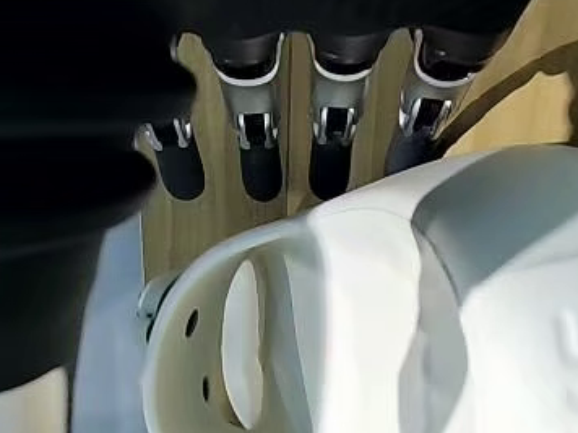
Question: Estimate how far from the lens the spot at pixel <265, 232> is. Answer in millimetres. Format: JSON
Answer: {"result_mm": 130}

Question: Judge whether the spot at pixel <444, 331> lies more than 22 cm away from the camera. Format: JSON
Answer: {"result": false}

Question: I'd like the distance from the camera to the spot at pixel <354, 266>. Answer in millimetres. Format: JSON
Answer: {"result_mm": 113}

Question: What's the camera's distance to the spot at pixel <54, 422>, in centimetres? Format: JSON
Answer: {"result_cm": 6.6}

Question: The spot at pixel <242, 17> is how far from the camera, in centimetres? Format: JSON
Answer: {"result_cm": 7.5}

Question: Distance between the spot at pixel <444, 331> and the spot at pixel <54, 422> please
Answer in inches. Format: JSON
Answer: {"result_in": 2.6}

